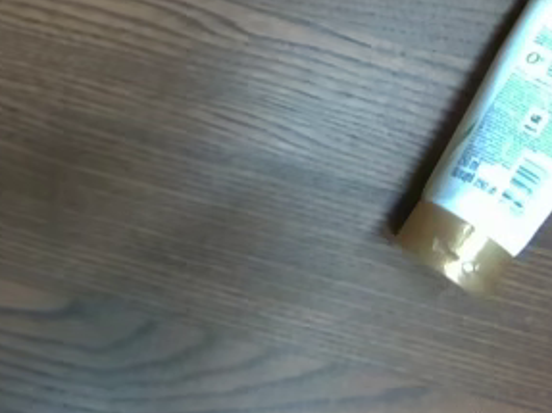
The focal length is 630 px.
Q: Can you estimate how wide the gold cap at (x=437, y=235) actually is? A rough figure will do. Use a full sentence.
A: The width across the gold cap at (x=437, y=235) works out to 23 mm.
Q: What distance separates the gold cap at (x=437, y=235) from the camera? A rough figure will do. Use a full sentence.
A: The range from the camera to the gold cap at (x=437, y=235) is 275 mm.
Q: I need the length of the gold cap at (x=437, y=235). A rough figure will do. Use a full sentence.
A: Tip to tip, the gold cap at (x=437, y=235) measures about 46 mm.
